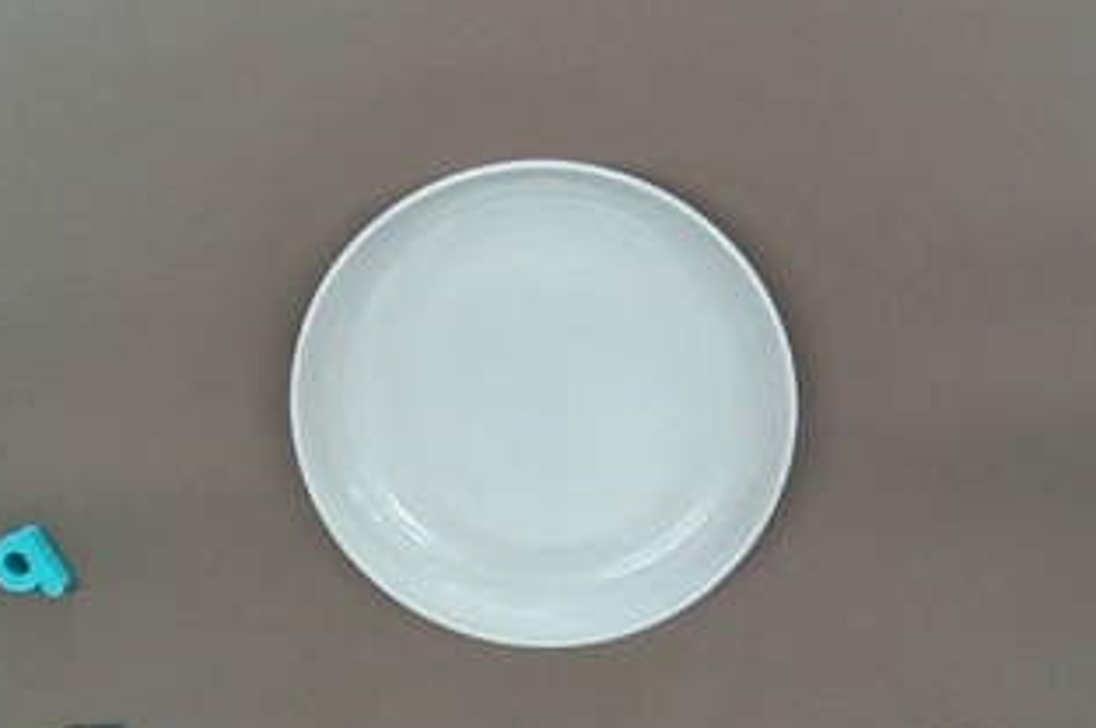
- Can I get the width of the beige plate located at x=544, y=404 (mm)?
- 199 mm
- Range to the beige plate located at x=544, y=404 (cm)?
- 55.2 cm
